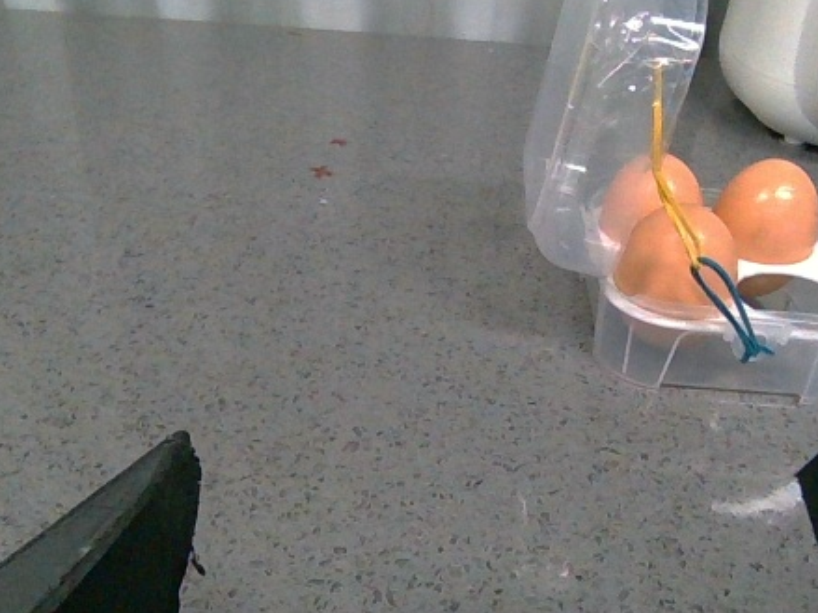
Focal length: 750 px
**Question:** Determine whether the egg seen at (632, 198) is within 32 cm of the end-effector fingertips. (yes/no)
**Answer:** yes

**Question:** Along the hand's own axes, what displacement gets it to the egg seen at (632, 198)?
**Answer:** right: 6.5 cm; down: 3.4 cm; forward: 18.0 cm

